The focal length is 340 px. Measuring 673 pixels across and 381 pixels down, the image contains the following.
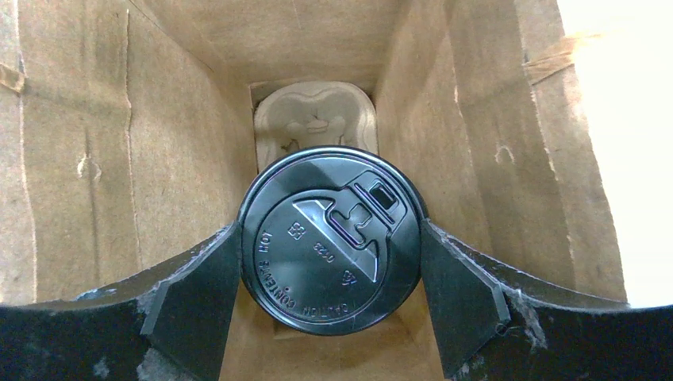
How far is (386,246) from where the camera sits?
148mm

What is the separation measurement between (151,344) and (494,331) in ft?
0.246

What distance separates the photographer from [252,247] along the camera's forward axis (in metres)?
0.149

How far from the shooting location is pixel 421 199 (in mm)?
155

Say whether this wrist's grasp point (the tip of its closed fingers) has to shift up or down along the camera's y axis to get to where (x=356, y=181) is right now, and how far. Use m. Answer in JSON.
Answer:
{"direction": "up", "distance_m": 0.021}

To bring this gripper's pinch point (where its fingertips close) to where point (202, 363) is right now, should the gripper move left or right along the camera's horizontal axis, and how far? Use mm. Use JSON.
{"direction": "left", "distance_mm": 37}

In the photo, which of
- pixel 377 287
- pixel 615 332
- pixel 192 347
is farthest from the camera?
pixel 377 287

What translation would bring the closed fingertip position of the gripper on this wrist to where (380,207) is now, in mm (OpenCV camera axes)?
(22, -10, 1)

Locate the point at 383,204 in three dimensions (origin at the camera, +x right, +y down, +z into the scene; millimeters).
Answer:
(21, 6, 151)

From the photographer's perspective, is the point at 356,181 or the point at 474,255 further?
the point at 356,181

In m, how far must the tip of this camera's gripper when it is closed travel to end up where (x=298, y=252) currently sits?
0.017

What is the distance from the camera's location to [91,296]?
7.3 centimetres

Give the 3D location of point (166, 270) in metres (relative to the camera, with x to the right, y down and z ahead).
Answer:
(-0.045, 0.021, 0.092)

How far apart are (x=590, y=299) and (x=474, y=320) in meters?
0.027

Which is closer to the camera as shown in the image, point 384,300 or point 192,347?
point 192,347

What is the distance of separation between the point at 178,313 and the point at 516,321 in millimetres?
76

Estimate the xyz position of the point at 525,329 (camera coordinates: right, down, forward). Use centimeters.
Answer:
(3.6, 2.6, 6.5)

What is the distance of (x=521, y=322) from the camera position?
6.7 centimetres

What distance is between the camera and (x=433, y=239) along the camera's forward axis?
0.408 ft

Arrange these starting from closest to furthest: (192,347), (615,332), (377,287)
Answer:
1. (615,332)
2. (192,347)
3. (377,287)

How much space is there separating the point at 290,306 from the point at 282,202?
0.045 m

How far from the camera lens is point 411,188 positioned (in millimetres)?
154

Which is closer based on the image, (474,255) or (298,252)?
(474,255)

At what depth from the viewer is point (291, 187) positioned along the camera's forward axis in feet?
0.499

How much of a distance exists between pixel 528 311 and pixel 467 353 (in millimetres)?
36

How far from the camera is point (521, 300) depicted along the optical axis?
0.068 meters

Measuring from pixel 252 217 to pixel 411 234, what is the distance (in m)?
0.070
